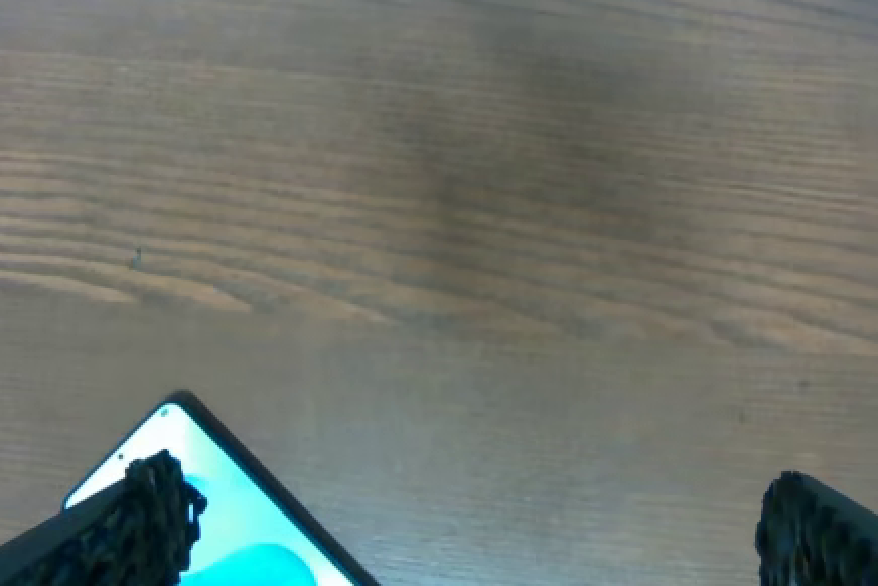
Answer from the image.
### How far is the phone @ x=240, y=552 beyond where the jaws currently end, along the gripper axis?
Looks like 145 mm.

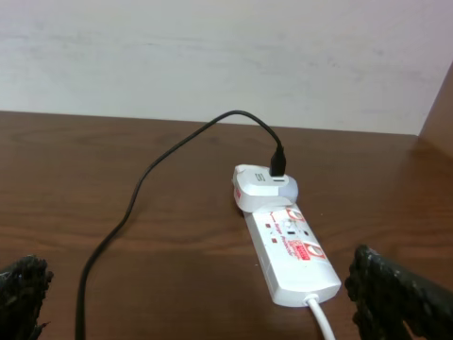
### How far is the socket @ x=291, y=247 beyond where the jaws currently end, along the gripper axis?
Looks like 168 mm.

